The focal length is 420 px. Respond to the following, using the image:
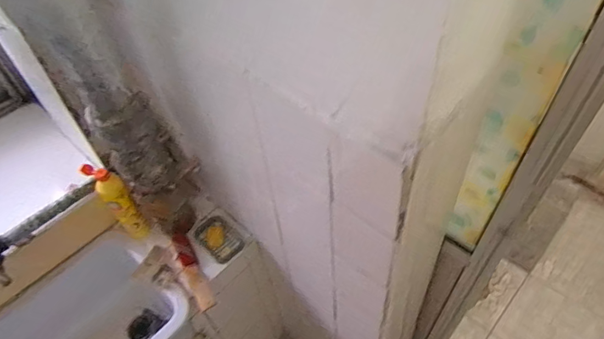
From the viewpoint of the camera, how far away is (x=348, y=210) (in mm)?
918

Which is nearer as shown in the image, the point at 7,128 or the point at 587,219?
the point at 7,128

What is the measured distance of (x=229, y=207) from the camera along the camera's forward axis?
1126 millimetres

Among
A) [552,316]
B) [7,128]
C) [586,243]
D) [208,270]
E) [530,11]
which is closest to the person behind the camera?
[530,11]

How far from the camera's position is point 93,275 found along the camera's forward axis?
1155mm

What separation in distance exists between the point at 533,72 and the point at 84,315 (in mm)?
1236

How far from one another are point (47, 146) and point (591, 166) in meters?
2.276

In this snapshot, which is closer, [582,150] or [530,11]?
[530,11]

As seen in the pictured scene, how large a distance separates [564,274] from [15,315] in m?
1.918

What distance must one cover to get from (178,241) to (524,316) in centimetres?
135.1

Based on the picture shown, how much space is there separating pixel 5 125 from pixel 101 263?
574 millimetres

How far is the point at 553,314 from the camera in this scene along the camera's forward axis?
5.300ft

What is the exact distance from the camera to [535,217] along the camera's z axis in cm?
193.1

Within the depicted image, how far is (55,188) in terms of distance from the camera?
150.8 centimetres

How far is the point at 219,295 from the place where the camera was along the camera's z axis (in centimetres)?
108.4

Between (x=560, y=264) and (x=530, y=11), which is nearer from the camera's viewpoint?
(x=530, y=11)

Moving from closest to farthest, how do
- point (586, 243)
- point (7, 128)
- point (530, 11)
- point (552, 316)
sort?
point (530, 11) < point (7, 128) < point (552, 316) < point (586, 243)

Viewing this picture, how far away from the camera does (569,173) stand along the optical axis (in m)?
2.056

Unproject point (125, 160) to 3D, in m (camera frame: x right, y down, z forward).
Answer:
(-0.367, -0.018, 0.870)

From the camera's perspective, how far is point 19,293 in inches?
39.89

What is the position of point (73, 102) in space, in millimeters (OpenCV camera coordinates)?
(-472, -139, 867)

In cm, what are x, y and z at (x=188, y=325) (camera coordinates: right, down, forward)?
(-27.8, 37.9, 102.1)

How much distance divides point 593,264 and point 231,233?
5.078 ft
